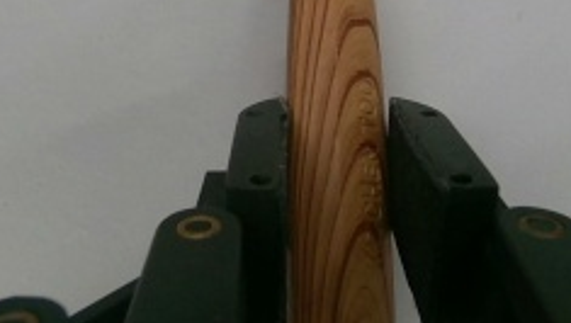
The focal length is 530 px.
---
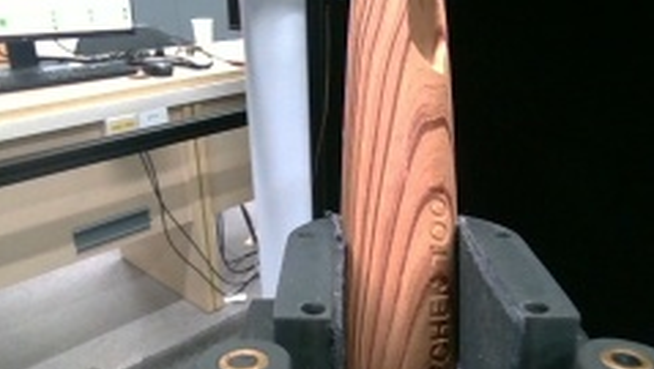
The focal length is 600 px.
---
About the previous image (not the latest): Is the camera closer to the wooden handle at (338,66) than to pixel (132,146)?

yes

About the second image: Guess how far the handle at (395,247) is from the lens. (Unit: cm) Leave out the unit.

9.7

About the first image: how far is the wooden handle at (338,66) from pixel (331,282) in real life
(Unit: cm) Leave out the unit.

3.7

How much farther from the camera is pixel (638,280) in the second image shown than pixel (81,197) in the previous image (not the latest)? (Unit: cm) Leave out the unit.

105.6

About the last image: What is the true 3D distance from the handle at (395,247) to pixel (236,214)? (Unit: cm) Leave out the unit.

204.7

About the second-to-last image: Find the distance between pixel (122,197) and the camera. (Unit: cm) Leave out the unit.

12.4

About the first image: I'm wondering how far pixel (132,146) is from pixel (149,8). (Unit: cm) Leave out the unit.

3.6

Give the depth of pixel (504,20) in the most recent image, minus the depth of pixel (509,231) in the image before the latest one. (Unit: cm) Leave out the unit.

120.8

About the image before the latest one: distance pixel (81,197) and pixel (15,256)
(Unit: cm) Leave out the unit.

1.9

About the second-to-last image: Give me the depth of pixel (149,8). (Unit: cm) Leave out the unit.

13.1

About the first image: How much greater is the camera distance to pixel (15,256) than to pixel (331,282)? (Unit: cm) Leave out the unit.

3.5

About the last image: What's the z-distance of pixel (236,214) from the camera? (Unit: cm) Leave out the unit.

211.4

